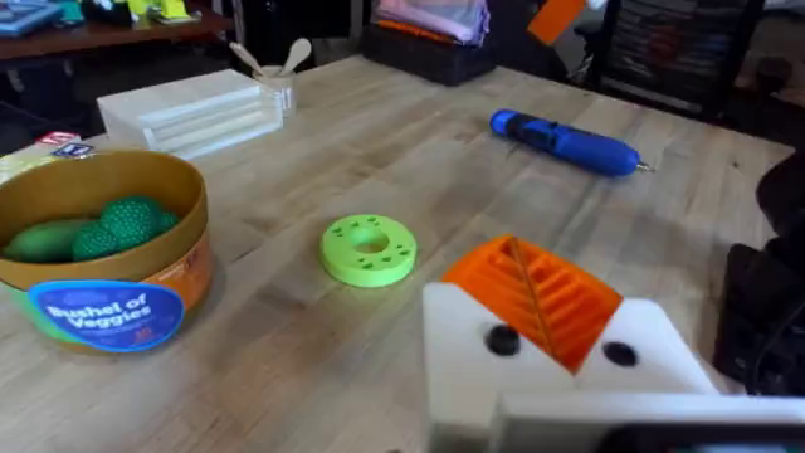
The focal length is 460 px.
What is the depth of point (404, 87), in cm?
80.7
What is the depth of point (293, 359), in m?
0.335
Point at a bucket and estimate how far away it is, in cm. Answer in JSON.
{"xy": [110, 303], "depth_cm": 28.0}
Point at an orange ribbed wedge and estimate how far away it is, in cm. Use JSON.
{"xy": [546, 297], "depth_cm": 13.4}
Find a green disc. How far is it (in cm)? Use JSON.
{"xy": [367, 240], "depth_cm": 43.8}
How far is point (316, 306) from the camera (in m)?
0.378
